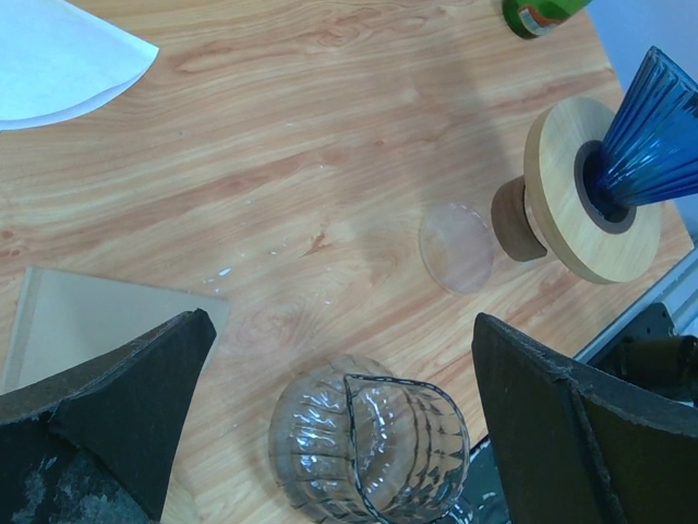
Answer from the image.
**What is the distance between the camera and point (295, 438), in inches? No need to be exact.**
11 in.

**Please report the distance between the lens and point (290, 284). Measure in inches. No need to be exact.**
13 in.

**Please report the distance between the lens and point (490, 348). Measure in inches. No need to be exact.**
5 in.

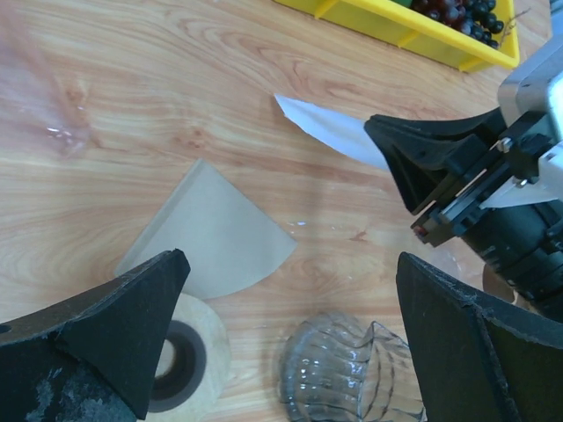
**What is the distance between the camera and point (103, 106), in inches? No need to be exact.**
11 in.

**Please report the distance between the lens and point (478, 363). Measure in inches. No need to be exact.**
3 in.

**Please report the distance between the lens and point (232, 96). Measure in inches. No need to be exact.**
13 in.

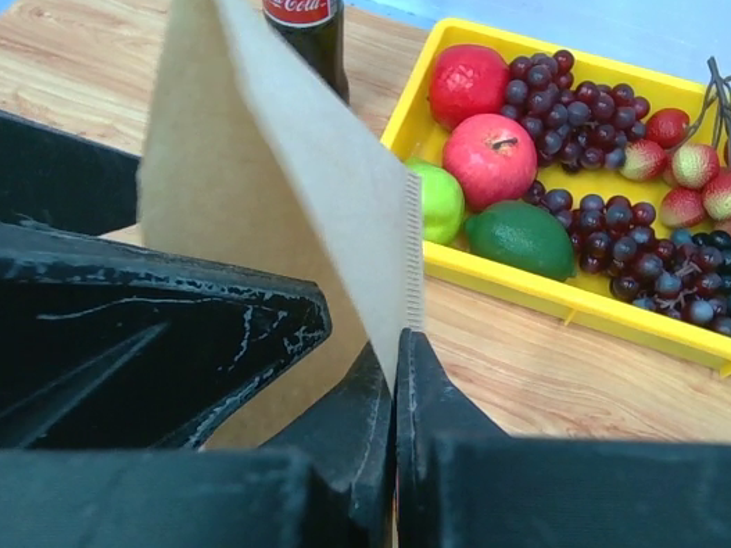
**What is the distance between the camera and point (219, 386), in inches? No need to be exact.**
4 in.

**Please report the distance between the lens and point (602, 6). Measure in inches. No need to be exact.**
21 in.

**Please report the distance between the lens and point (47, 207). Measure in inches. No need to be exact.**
7 in.

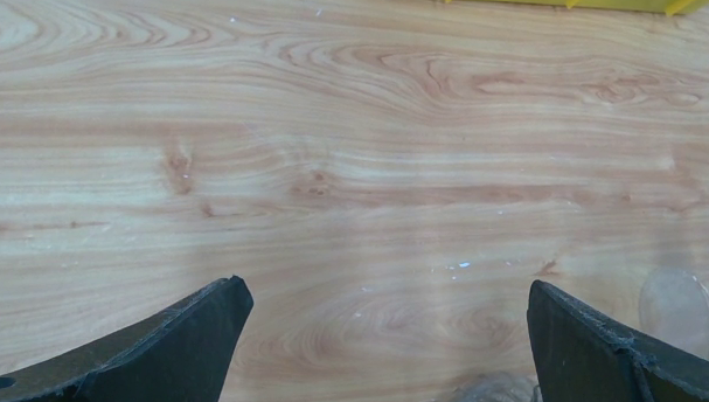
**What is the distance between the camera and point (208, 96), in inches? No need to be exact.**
14 in.

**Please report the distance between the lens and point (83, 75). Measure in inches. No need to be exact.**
13 in.

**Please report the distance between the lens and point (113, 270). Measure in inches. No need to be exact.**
12 in.

